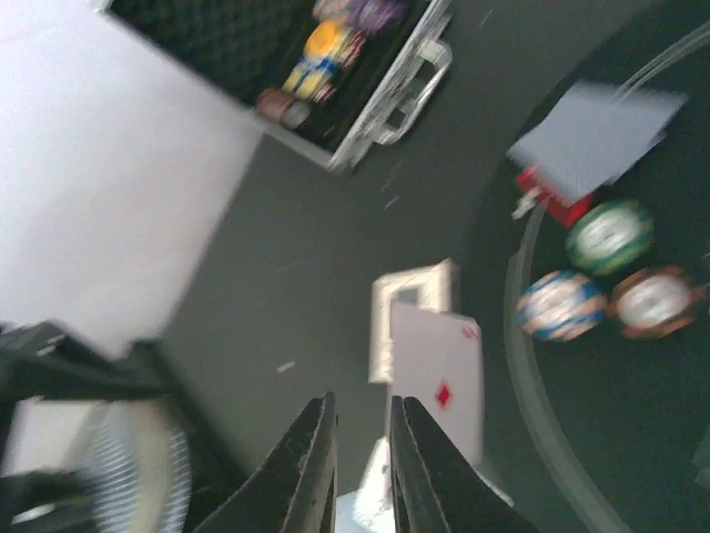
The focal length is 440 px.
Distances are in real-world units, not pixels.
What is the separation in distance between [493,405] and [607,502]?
0.085m

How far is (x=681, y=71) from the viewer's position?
0.973 ft

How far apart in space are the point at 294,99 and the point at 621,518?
51.1 centimetres

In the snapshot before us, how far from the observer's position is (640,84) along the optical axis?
311 millimetres

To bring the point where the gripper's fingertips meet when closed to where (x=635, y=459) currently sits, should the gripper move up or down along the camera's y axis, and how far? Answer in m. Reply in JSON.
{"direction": "down", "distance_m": 0.079}

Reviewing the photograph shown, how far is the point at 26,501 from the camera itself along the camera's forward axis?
0.220 meters

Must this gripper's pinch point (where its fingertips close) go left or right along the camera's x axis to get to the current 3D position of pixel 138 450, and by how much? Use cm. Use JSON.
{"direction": "left", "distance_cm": 10.1}

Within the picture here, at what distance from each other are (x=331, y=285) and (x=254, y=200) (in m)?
0.204

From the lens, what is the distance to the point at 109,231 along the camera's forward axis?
59.6cm

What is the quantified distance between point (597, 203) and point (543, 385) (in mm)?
134

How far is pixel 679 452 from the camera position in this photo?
24.1 centimetres

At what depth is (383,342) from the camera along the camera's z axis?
0.372 meters

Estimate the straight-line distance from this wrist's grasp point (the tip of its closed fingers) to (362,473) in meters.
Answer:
0.300

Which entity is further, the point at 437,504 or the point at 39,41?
the point at 39,41

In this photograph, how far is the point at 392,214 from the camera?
1.393 ft

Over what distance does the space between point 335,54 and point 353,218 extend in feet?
0.715

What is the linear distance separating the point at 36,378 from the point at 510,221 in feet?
1.054

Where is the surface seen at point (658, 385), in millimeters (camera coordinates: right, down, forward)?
(183, 70, 255)

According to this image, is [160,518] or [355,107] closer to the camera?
[160,518]

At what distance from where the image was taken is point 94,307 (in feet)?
2.050

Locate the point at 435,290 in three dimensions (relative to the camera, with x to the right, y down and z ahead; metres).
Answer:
(0.068, 0.018, 0.349)

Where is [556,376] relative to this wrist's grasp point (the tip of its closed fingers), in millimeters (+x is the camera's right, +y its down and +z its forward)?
(136, 40, 196)

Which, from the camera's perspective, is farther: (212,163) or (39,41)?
(212,163)

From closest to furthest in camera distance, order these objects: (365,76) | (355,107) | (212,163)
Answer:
(355,107) < (365,76) < (212,163)

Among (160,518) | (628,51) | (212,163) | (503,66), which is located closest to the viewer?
(160,518)

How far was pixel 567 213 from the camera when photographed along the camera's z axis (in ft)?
1.006

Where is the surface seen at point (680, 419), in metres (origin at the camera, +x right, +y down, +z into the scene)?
(0.188, 0.086, 0.245)
